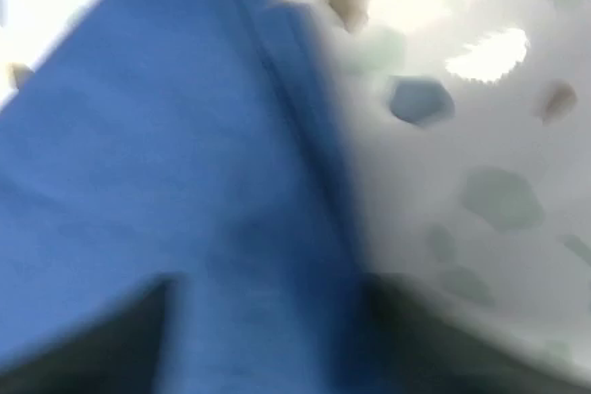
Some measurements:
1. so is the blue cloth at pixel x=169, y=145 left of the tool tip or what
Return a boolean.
True
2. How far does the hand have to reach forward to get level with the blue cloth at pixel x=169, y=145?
4.7 centimeters.
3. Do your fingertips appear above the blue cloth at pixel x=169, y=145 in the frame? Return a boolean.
False.
